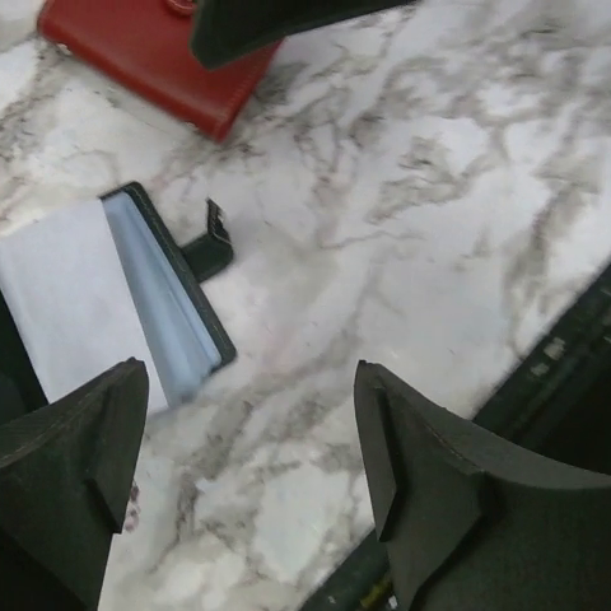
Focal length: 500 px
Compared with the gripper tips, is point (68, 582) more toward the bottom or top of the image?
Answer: bottom
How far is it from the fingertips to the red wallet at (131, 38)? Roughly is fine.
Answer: roughly 0.19 metres
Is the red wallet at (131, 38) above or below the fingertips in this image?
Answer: above
